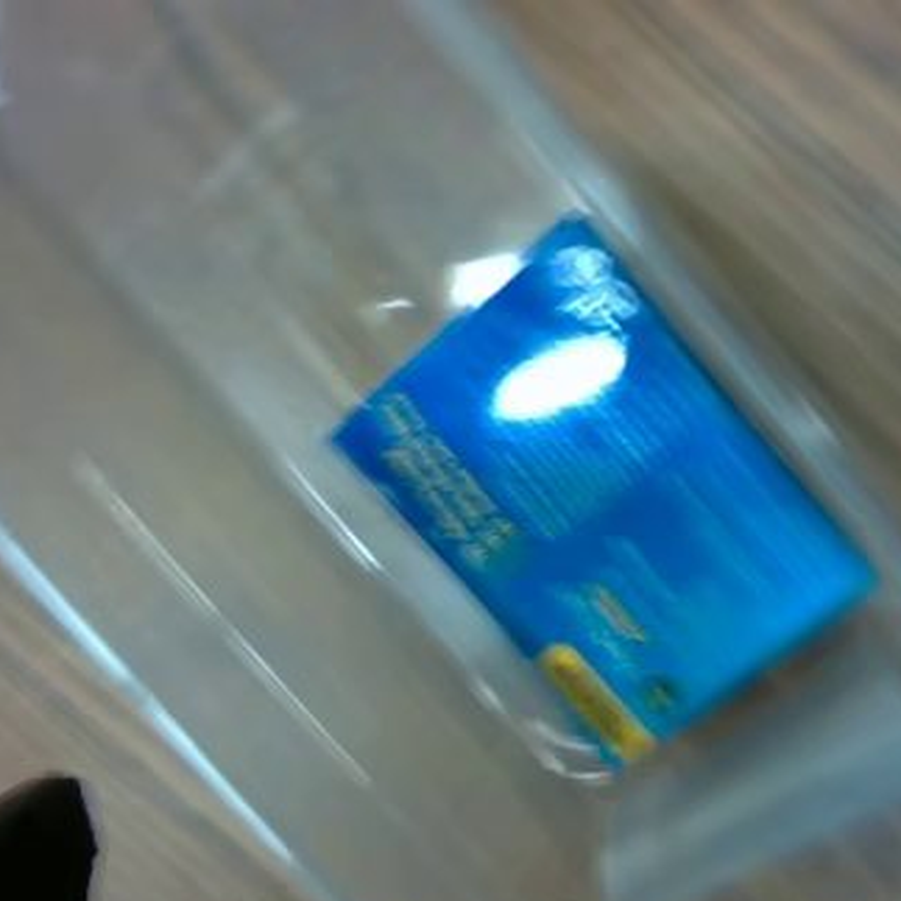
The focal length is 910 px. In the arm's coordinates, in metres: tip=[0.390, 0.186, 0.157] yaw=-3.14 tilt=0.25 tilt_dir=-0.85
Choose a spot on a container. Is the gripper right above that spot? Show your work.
Container: pixel (115, 221)
Going straight down, the gripper lands at: (593, 517)
Gap right in the picture ≈ -0.143 m
Gap up in the picture ≈ 0.071 m
Picture right, in the arm's axes = (cos(yaw), sin(yaw)) = (cos(-3.14), sin(-3.14)) = (-1.000, -0.002)
Picture up, in the arm's axes = (-sin(yaw), cos(yaw)) = (0.002, -1.000)
Move = gap right · picture right + gap up · picture up = -0.143 · (-1.000, -0.002) + 0.071 · (0.002, -1.000) = (0.143, -0.071) m
Target = tip + move = (0.390, 0.186) + (0.143, -0.071) = (0.533, 0.115) m
Length of the move = √(0.143² + (-0.071)²) = 0.160 m
Lined up (within 0.02 m)? 0.160 ≥ 0.02, so no
